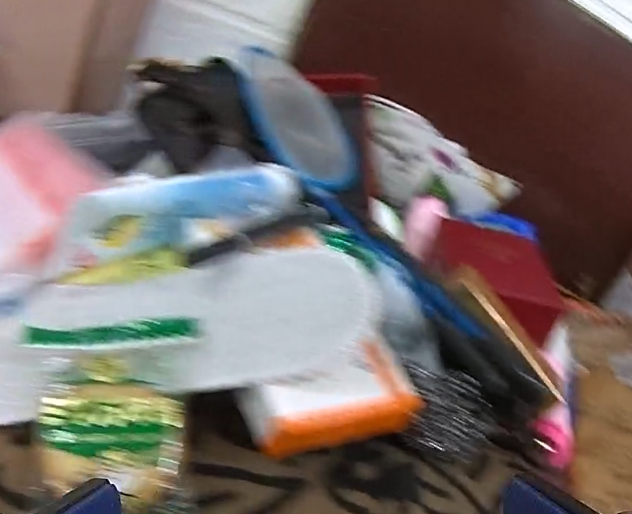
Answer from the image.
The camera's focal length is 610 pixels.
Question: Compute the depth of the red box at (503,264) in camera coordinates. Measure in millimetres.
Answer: From where the picture was taken, the red box at (503,264) is about 331 millimetres away.

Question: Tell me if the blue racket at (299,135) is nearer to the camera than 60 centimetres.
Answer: Yes.

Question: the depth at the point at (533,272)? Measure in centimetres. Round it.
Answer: The point at (533,272) has a depth from the camera of 33 centimetres.

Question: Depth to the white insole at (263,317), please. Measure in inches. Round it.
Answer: Along the camera's viewing axis, the white insole at (263,317) is 9 inches out.

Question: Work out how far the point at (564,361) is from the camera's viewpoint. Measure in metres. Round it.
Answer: The range from the camera to the point at (564,361) is 0.34 metres.

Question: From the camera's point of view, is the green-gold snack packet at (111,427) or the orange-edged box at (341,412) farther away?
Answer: Measured from the camera, the farther of the orange-edged box at (341,412) and the green-gold snack packet at (111,427) is the orange-edged box.

